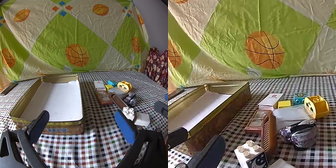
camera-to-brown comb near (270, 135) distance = 8 inches
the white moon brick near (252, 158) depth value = 7 inches
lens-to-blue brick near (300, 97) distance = 13 inches
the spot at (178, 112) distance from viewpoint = 16 inches
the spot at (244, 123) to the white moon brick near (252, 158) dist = 6 inches
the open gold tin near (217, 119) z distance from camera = 12 inches
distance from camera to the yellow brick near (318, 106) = 10 inches
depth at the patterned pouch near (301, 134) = 8 inches
